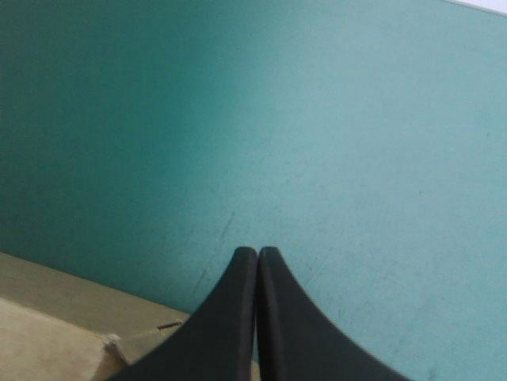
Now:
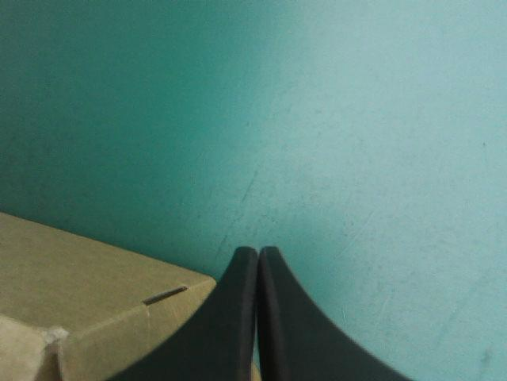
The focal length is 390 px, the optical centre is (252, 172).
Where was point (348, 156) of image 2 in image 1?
[311, 200]
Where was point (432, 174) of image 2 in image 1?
[381, 216]
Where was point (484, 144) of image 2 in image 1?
[420, 192]
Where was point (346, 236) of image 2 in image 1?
[311, 269]
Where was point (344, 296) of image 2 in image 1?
hidden
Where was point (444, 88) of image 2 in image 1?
[387, 146]
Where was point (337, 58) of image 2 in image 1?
[302, 119]
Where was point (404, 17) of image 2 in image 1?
[354, 89]
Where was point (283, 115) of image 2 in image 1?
[256, 164]
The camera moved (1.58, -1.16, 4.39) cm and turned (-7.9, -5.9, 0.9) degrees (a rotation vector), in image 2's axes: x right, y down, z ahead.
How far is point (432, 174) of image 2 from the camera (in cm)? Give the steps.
In image 1: (381, 216)
Lens distortion: small
With the camera's turn undone = (381, 216) rotated by (7.9, 5.9, -0.9) degrees = (427, 160)
Disparity in y = 160 - 174 = -14 px
Pixels from centre = 160 - 172 = -12 px
Depth = (focal length × move down - pixels from centre × move ahead) / disparity = (390 × (-1.16) - (-12) × 4.39) / (-14) = (-452.4 - (-52.68)) / (-14) = -399.72 / (-14) = 28.6 cm
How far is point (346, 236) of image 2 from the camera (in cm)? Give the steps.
In image 1: (311, 269)
Lens distortion: small
With the camera's turn undone = (311, 269) rotated by (7.9, 5.9, -0.9) degrees = (352, 214)
Disparity in y = 214 - 236 = -22 px
Pixels from centre = 214 - 172 = 42 px
Depth = (focal length × move down - pixels from centre × move ahead) / disparity = (390 × (-1.16) - 42 × 4.39) / (-22) = (-452.4 - 184.38) / (-22) = -636.78 / (-22) = 28.9 cm
